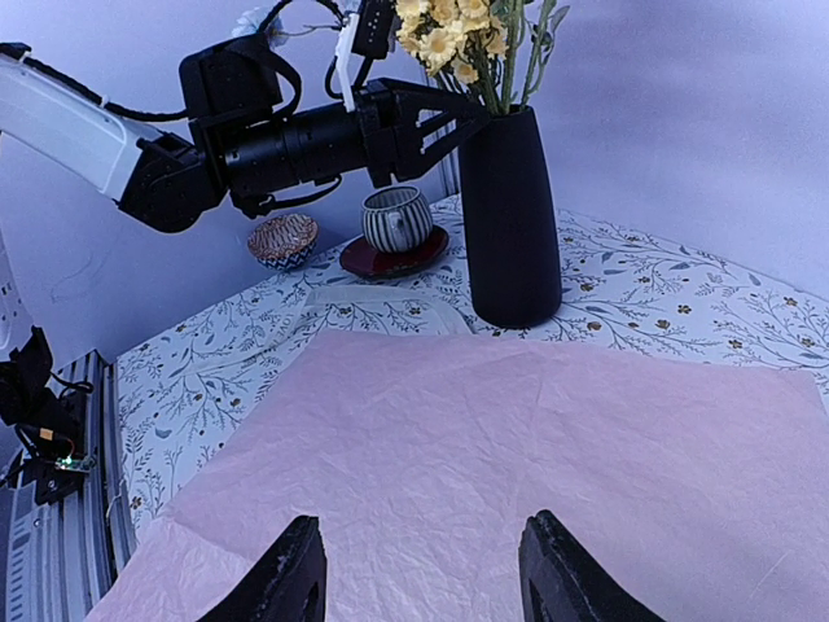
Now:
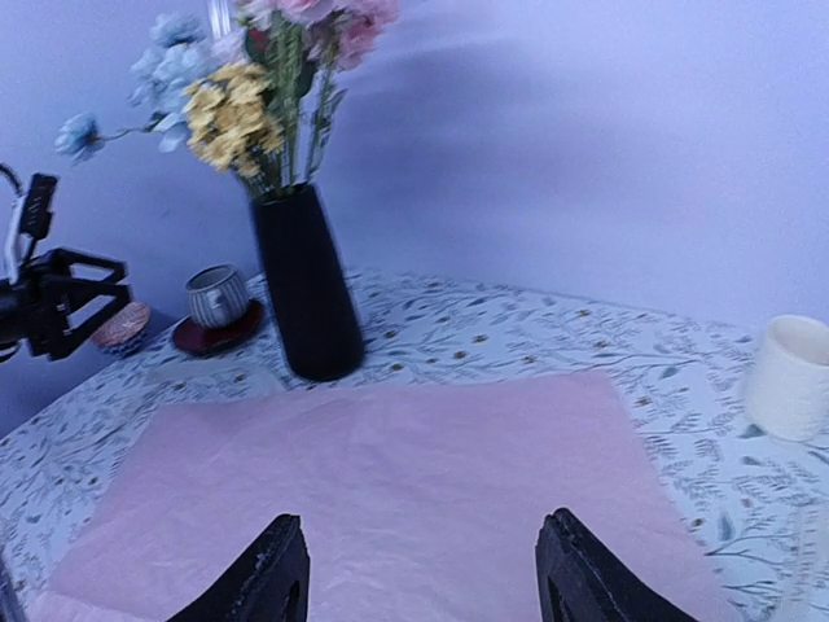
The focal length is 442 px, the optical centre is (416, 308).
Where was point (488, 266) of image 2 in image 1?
[695, 228]
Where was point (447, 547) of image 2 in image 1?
[630, 552]
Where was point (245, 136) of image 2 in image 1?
[467, 33]
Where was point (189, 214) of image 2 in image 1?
hidden
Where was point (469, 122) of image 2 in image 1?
[693, 64]
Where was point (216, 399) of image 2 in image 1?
[387, 331]
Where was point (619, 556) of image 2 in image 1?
[799, 599]
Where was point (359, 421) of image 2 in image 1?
[550, 383]
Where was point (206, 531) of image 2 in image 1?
[358, 483]
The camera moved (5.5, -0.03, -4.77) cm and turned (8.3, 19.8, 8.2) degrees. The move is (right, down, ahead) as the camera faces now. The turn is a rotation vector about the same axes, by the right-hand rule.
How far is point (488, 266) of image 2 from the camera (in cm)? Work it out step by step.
Match in image 1: (695, 228)
Lens distortion: too large to triangulate
Estimated depth ~ 64.5 cm
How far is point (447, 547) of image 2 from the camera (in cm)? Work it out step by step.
Match in image 1: (630, 552)
Lens distortion: too large to triangulate
Estimated depth ~ 28.9 cm
